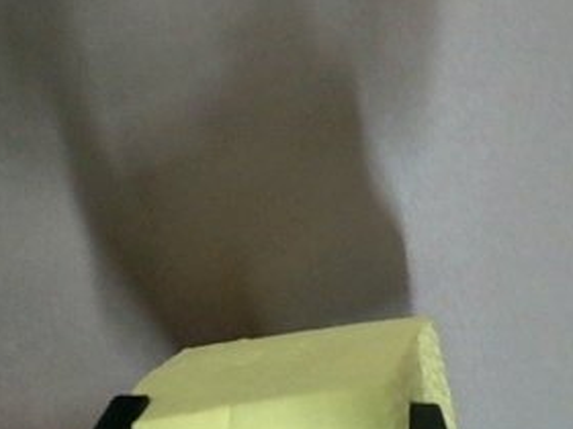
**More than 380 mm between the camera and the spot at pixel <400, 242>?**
nope

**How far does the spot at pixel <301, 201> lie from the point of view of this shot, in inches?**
7.7 in

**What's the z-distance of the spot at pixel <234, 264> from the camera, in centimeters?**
20.4 cm

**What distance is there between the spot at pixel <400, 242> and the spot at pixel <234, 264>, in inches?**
1.7 in

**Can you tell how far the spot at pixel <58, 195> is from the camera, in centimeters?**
19.2 cm

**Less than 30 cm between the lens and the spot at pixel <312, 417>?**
yep

